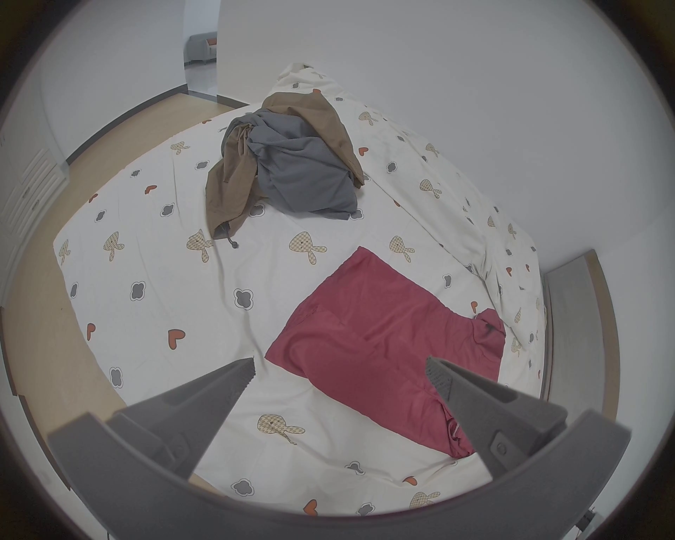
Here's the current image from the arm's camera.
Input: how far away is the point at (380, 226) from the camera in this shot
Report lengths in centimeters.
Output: 50.9
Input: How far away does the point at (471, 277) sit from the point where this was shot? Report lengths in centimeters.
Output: 54.6
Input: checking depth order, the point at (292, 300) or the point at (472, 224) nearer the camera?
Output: point at (292, 300)
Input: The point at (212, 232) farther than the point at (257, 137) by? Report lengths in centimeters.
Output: 6.7
